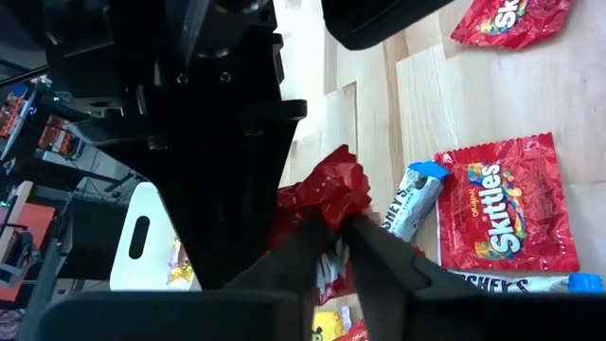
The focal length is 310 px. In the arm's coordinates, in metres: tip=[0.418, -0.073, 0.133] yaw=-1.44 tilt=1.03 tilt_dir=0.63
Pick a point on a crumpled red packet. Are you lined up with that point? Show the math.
Crumpled red packet: at (322, 193)
Spot straight below the gripper: (334, 227)
Offset right in the image ≈ 0.001 m
Offset up in the image ≈ 0.010 m
Image right, in the arm's axes = (cos(yaw), sin(yaw)) = (cos(-1.44), sin(-1.44)) = (0.130, -0.991)
Image up, in the arm's axes = (-sin(yaw), cos(yaw)) = (0.991, 0.130)
Move = offset right · image right + offset up · image up = 0.001 · (0.130, -0.991) + 0.010 · (0.991, 0.130) = (0.010, 0.000) m
Goal = tip + move = (0.418, -0.073) + (0.010, 0.000) = (0.428, -0.073) m
Length of the move = √(0.010² + 0.000²) = 0.010 m
Lined up (within 0.02 m)? 0.010 < 0.02, so yes
